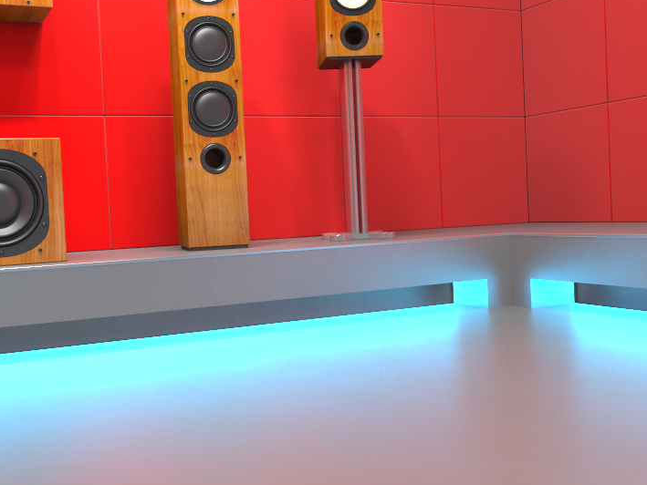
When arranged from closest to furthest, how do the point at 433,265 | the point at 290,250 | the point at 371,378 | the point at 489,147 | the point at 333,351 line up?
the point at 371,378
the point at 333,351
the point at 290,250
the point at 433,265
the point at 489,147

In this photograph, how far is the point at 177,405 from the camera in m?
1.58

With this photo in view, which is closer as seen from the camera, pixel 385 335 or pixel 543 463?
pixel 543 463

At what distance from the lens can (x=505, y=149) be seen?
12.6 feet

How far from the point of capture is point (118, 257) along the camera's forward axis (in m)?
2.42

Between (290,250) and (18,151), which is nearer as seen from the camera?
(18,151)

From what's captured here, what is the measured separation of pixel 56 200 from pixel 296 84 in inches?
52.5

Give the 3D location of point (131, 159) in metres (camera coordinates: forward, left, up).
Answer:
(3.01, 0.72, 0.31)

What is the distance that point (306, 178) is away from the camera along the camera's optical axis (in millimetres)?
3358

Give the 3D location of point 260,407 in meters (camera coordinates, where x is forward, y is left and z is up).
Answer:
(1.54, 0.12, -0.31)

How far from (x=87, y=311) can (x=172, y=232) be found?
0.95 metres

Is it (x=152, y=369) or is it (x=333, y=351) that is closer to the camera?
(x=152, y=369)

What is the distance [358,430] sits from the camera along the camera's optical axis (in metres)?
1.36

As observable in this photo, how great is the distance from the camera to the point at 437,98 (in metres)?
3.66

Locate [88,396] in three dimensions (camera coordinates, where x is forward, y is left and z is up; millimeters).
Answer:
(1683, 496, -324)

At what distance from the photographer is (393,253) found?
8.62 feet

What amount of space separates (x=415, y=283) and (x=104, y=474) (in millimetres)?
1635

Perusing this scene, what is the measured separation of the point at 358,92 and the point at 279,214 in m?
0.67

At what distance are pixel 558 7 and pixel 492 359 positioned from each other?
2282 mm

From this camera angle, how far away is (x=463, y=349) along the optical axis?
2.06 metres

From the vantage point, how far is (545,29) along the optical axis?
374 cm

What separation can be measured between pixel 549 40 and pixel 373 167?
40.2 inches

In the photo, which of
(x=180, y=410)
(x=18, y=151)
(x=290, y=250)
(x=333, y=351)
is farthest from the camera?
(x=290, y=250)
